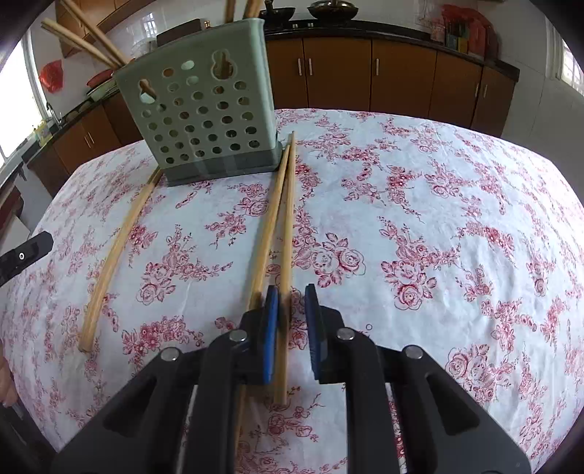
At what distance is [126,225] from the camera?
0.183m

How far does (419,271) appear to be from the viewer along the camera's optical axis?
132 millimetres

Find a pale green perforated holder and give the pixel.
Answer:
[204, 109]

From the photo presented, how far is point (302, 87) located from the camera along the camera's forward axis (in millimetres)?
1090

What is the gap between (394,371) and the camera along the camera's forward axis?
6.3 centimetres

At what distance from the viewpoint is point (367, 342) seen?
2.85 inches

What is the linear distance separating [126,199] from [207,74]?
18.3cm

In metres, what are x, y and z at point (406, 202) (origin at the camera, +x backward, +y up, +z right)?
(-0.170, 0.030, 0.098)

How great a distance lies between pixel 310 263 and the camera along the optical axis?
145 millimetres

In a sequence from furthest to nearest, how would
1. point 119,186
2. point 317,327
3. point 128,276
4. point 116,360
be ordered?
1. point 119,186
2. point 128,276
3. point 116,360
4. point 317,327

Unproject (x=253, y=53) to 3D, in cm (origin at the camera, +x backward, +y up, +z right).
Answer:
(-11.9, 13.2, -2.7)

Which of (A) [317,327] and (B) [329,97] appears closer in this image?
(A) [317,327]

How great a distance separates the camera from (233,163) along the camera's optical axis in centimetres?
20.3

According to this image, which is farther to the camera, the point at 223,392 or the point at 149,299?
the point at 149,299

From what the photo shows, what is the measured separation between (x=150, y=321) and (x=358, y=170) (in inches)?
8.51

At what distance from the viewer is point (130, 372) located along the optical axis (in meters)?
0.103

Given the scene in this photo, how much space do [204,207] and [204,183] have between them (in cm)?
3.9
